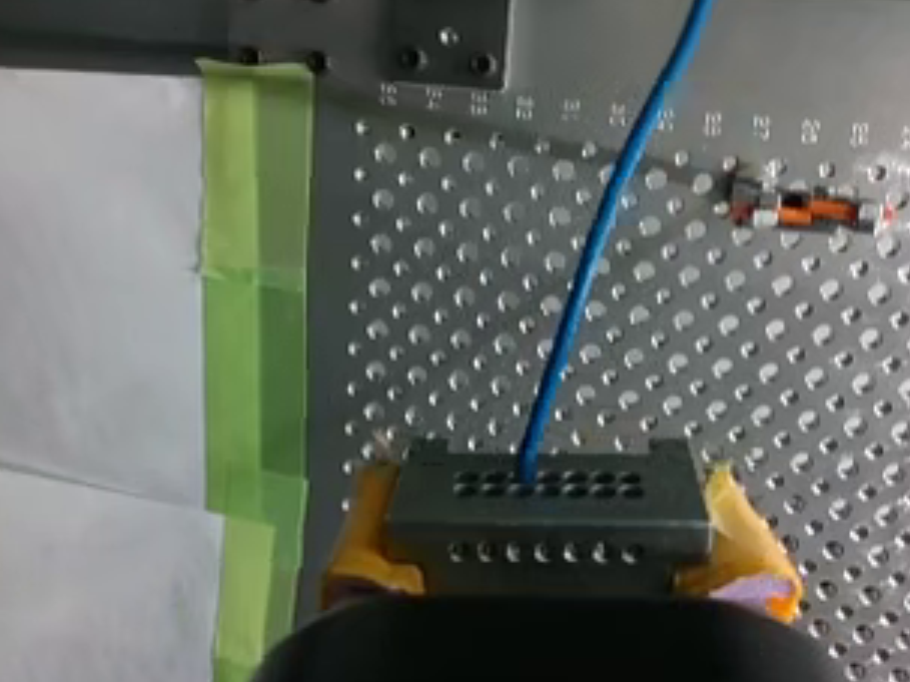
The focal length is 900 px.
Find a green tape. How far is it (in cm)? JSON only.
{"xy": [259, 97], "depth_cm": 40.2}
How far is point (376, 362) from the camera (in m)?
0.42
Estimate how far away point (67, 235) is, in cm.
43.1
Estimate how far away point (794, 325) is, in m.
0.40
